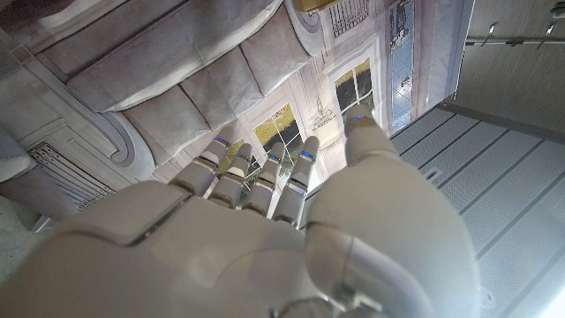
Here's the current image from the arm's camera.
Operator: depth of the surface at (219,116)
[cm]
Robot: The surface at (219,116) appears at a camera distance of 57.6 centimetres.
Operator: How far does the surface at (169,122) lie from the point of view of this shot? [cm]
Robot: From the viewpoint of this photo, the surface at (169,122) is 54.9 centimetres away.
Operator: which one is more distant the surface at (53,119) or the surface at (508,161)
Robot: Of the pair the surface at (53,119) and the surface at (508,161), the one farther out is the surface at (508,161).
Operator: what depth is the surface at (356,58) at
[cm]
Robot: The surface at (356,58) is at a depth of 68.9 centimetres.
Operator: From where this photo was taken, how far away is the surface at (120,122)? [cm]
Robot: Looking through the camera, the surface at (120,122) is about 47.7 centimetres away.
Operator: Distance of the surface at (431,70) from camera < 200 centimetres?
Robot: Yes
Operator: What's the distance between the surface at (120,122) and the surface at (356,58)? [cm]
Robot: From the surface at (120,122) to the surface at (356,58) it is 73.4 centimetres.
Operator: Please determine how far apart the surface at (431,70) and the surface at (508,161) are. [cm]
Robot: The distance separating the surface at (431,70) and the surface at (508,161) is roughly 126.1 centimetres.
